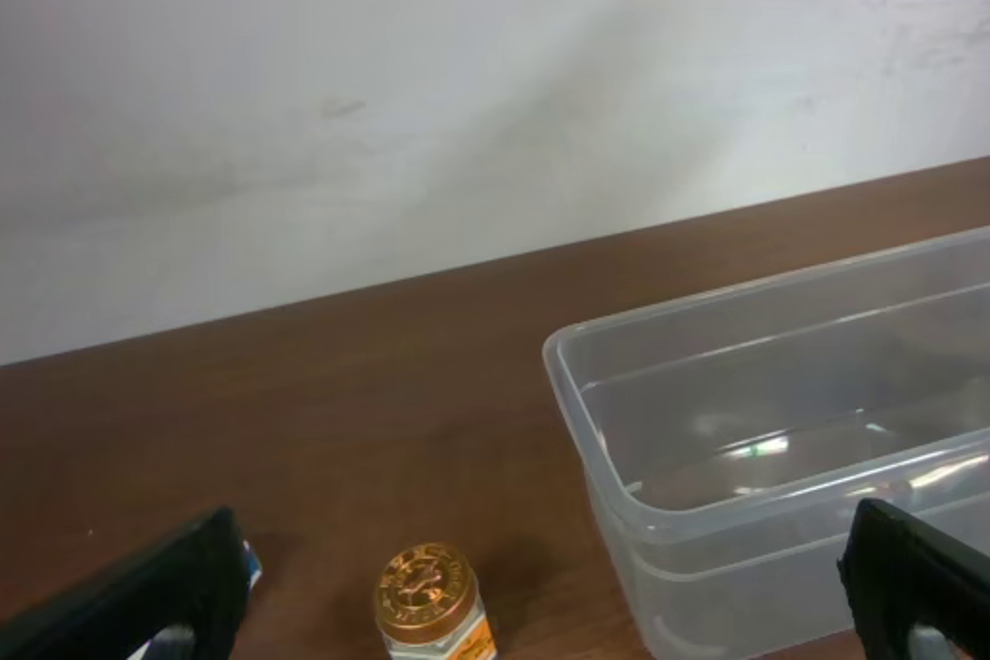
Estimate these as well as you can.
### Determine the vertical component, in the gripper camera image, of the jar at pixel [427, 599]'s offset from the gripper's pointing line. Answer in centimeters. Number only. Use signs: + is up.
-12.5

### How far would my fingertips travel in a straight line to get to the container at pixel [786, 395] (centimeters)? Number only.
27.9

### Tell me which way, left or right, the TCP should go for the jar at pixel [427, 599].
left

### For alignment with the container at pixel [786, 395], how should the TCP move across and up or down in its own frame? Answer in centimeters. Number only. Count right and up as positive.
[12.9, -11.7]

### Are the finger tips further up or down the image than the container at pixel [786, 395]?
down

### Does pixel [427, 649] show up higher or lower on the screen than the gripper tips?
lower

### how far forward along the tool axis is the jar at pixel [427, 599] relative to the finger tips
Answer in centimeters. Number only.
9.1

